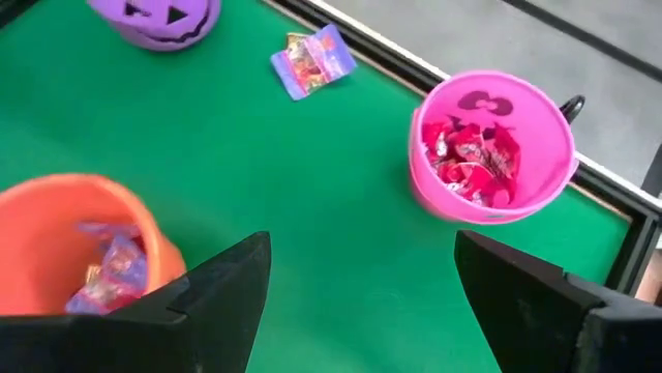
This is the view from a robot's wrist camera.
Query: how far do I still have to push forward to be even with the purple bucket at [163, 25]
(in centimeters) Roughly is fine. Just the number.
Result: 35
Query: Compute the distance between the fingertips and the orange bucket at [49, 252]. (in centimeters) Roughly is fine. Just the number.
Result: 35
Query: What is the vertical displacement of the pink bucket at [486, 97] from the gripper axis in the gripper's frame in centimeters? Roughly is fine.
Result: up by 2
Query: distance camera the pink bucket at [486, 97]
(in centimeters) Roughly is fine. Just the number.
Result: 36
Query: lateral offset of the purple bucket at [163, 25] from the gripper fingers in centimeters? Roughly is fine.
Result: left by 22
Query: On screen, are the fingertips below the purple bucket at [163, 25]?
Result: yes
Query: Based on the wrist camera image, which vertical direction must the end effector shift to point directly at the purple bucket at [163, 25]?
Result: up
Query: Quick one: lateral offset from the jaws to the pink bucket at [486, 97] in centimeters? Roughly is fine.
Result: right by 15
